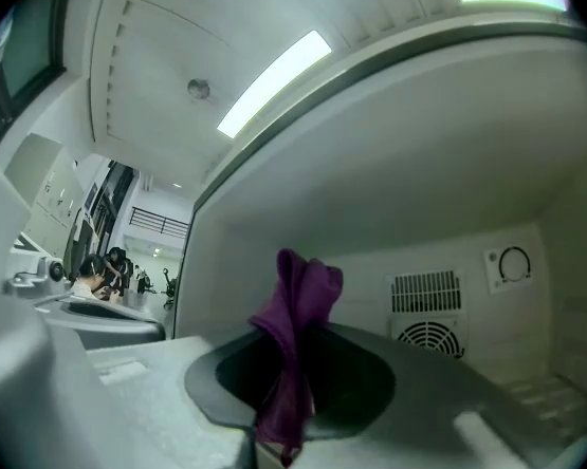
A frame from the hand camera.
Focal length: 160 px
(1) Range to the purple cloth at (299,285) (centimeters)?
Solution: 9.7 cm.
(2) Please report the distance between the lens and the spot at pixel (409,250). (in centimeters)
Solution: 18.6 cm.
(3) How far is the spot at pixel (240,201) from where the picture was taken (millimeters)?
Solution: 119 mm.
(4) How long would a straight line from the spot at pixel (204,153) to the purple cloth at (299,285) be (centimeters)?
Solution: 256.7 cm.
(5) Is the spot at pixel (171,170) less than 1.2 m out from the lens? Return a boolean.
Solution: False
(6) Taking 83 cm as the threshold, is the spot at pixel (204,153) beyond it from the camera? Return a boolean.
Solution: True
